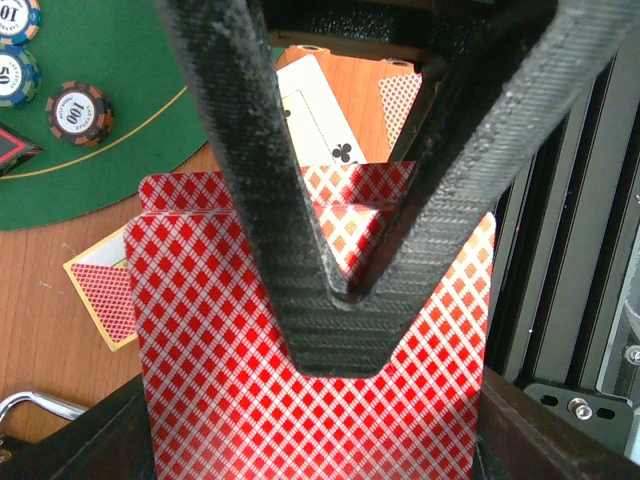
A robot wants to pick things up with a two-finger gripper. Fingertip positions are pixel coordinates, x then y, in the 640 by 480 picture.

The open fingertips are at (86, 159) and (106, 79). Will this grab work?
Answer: Yes

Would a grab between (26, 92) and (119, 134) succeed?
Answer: No

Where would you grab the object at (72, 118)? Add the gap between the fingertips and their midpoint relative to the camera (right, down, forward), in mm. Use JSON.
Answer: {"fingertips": [[68, 160], [99, 71]], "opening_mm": 62, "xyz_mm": [-154, -83, 257]}

